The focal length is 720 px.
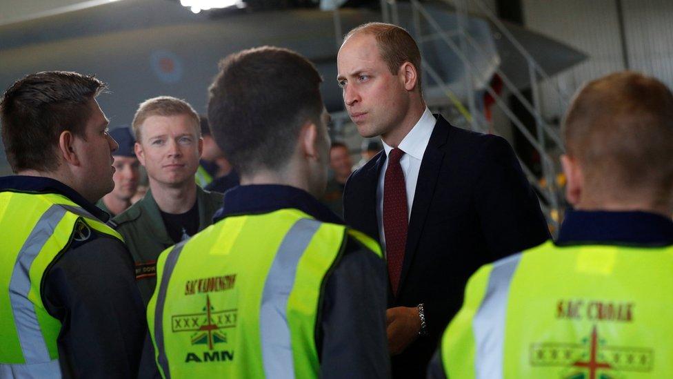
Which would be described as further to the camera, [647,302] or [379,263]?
[379,263]

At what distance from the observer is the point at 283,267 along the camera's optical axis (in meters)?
1.54

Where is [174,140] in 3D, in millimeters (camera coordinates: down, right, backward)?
(-215, -711, -3152)

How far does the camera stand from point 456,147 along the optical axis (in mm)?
2400

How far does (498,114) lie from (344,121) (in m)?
12.7

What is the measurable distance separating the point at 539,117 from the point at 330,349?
715 cm

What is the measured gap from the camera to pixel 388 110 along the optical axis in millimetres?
2484

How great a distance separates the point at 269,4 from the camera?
26.6ft

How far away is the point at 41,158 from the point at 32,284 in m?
0.40

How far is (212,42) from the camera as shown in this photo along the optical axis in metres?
7.38

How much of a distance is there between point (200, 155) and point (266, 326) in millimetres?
1862

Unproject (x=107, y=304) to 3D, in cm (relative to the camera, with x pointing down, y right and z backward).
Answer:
(32, -63, -199)

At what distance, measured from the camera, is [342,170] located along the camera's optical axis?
7.23 m

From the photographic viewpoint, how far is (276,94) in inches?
64.7

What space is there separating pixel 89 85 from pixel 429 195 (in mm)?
1149

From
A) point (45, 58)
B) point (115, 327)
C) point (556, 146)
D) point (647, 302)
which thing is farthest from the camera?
point (556, 146)

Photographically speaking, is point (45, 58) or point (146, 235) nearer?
point (146, 235)

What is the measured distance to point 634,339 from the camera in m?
1.23

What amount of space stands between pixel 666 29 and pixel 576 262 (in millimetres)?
20931

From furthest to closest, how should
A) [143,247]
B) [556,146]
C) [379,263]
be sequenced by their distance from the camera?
1. [556,146]
2. [143,247]
3. [379,263]

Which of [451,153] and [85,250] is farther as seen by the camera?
[451,153]

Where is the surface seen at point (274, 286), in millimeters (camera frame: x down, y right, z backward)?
(208, -134, -1535)

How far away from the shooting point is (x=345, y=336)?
1485 millimetres
